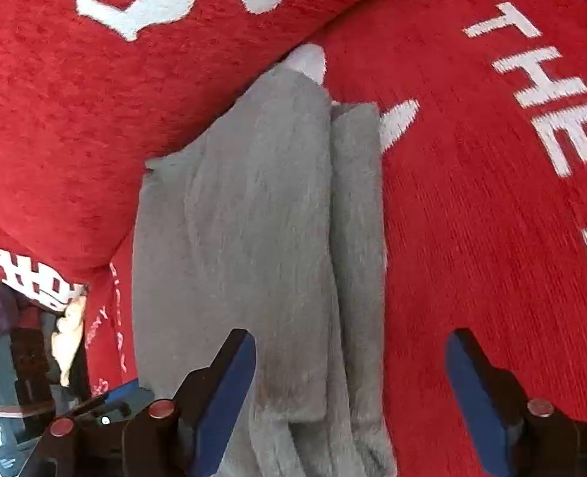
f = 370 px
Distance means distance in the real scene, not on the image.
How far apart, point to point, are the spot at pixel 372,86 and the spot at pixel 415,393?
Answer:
I'd say 148 millimeters.
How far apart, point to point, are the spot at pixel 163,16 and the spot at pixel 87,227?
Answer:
I'd say 311 millimeters.
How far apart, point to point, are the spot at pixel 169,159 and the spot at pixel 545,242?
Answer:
I'd say 255 millimeters.
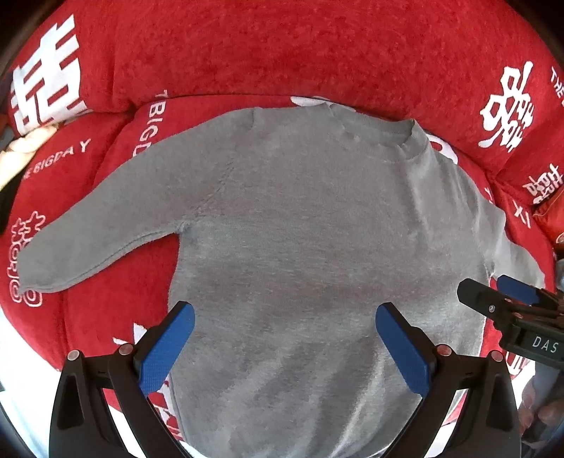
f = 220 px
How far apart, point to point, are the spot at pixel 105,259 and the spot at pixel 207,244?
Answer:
I'd say 125 millimeters.
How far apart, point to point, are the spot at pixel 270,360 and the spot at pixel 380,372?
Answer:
I'd say 109 millimeters.
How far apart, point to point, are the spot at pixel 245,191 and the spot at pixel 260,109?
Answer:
I'd say 127 millimeters.
